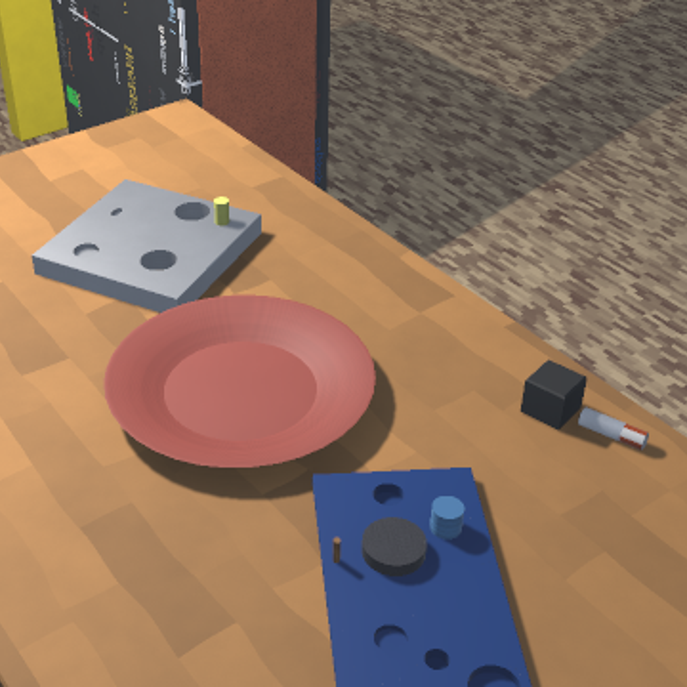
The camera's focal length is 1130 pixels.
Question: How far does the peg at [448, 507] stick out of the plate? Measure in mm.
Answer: 20 mm.

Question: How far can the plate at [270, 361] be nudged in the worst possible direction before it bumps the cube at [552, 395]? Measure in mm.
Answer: 113 mm.

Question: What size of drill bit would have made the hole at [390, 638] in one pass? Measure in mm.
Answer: 21 mm.

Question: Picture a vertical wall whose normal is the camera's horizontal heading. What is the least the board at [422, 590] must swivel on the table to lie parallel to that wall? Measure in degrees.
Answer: 84 degrees.

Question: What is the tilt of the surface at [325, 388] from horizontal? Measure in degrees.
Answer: 20 degrees.

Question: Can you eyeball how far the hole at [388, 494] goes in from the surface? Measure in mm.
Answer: 9 mm.

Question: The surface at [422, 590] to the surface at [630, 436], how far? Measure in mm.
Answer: 221 mm.

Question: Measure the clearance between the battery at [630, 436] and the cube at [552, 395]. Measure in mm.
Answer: 6 mm.

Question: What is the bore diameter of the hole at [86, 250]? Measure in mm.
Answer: 23 mm.

